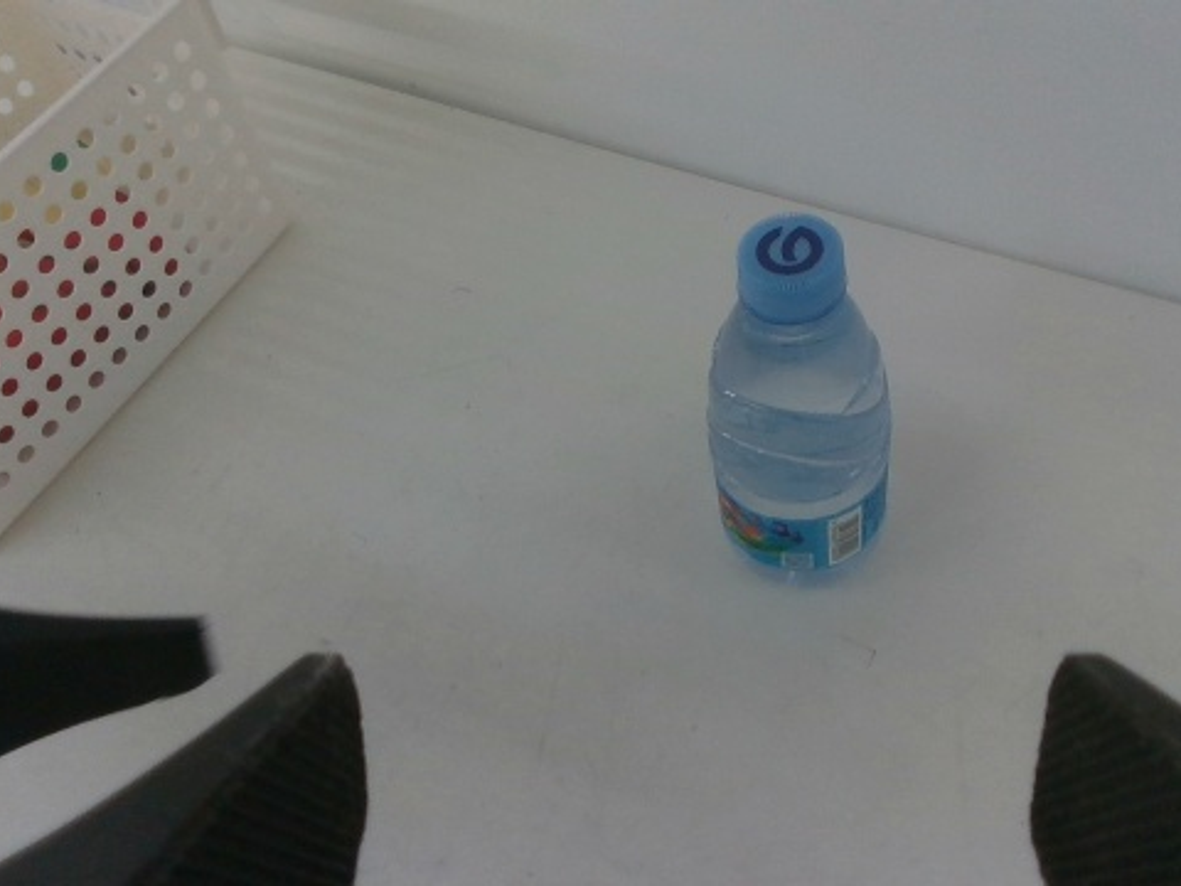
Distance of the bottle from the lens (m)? roughly 0.348 m
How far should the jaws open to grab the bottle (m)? roughly 0.057 m
